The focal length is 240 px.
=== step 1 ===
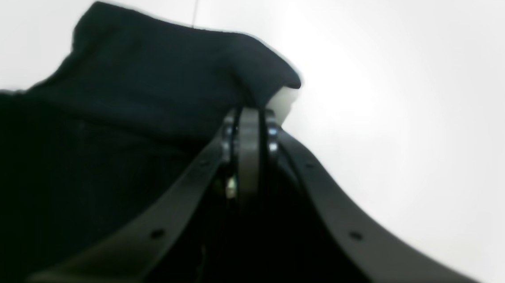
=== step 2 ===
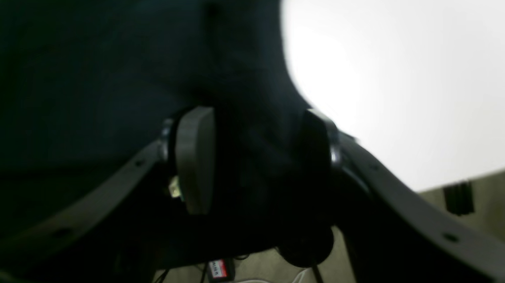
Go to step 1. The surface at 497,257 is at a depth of 20.4 centimetres.
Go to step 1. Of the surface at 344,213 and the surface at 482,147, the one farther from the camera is the surface at 482,147.
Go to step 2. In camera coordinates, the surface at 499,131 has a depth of 17.3 centimetres.
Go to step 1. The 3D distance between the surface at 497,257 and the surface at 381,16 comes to 24.4 centimetres.
